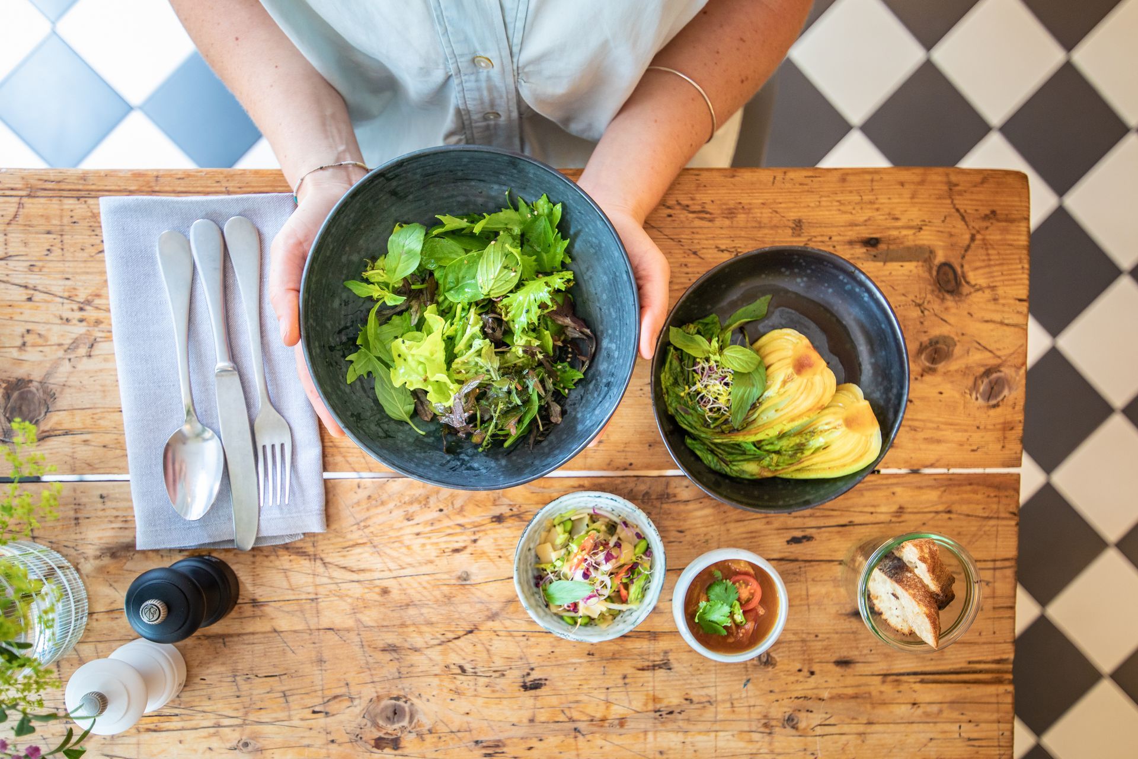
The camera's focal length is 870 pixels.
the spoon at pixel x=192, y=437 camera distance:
59.1 cm
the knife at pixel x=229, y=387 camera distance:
59.1 cm
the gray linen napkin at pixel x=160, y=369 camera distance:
59.5 cm
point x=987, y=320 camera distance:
62.3 cm
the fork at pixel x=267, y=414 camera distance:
59.3 cm
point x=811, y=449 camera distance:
56.1 cm
